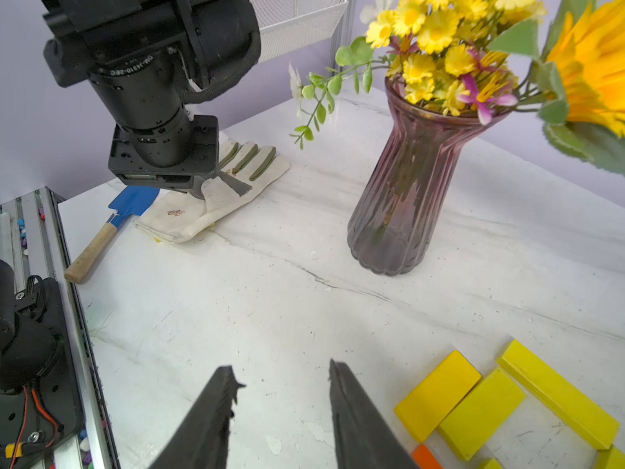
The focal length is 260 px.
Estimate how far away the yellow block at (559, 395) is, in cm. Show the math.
Real span ≈ 3.1 cm
Opposite edges: (549, 408), (569, 383)
Apparent span = √((569 − 549)² + (408 − 383)²) = 32 px
Distance from the camera = focal length × real span ÷ apparent span = 260 × 3.1 ÷ 32 = 25.2 cm
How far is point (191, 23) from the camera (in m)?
0.173
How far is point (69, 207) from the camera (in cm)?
45.9
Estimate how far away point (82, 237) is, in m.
0.417
